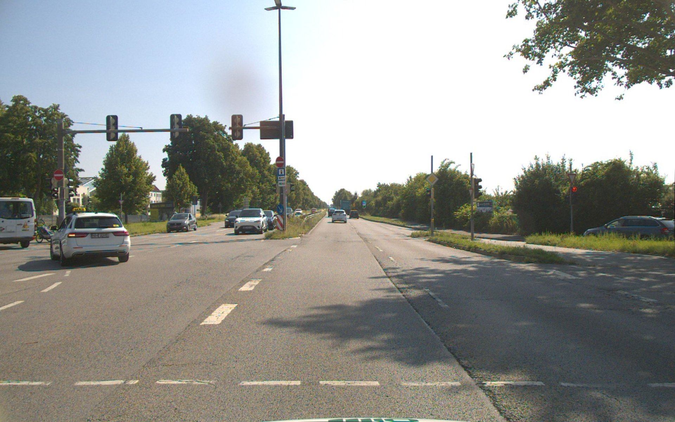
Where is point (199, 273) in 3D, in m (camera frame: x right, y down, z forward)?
(-3.41, 1.49, 13.50)

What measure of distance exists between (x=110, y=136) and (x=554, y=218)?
29.8m

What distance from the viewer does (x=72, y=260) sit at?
1600 centimetres

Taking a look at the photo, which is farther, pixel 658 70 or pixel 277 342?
pixel 658 70

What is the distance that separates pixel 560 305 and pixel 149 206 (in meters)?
75.6

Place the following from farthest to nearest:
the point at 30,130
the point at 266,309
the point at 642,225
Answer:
the point at 30,130 > the point at 642,225 > the point at 266,309

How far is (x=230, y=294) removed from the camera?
992cm

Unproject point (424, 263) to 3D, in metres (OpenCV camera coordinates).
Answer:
(2.20, 1.44, 15.30)

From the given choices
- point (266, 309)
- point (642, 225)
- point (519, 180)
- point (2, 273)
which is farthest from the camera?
point (519, 180)

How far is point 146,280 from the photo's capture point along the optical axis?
1225cm

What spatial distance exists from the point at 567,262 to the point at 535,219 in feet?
91.9

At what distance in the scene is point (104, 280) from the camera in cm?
1243

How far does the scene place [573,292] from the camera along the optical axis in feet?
33.1

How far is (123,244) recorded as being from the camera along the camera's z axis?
1601 centimetres

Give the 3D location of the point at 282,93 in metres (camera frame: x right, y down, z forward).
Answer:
(-3.34, -5.99, 31.14)

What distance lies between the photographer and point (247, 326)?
7368 millimetres

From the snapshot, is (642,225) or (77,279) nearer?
(77,279)

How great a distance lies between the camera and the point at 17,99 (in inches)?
2348

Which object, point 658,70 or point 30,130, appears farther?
point 30,130

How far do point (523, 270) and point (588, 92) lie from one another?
13468mm

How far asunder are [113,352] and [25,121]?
62.5 metres

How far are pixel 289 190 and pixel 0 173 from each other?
3890cm

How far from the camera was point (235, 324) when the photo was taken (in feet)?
24.5
